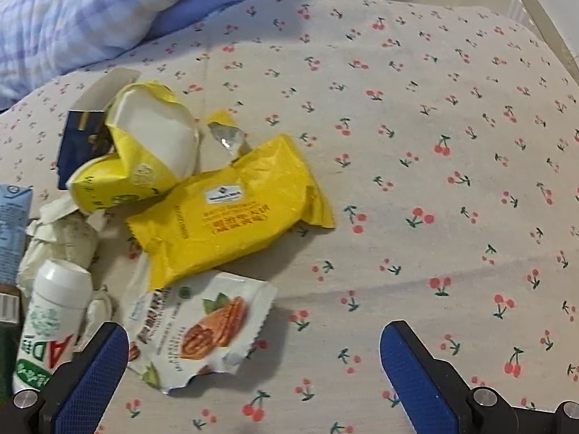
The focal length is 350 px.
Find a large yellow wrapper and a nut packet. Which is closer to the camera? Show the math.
Large yellow wrapper: pixel (216, 217), depth ~ 21.1 cm
Nut packet: pixel (197, 325), depth ~ 18.4 cm
Compare the depths: 18.4 < 21.1
Closer to the camera: nut packet
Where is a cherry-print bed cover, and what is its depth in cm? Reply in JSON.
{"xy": [495, 217], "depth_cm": 19.4}
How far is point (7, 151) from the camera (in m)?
0.35
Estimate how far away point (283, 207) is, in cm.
20.8
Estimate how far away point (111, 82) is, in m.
0.23
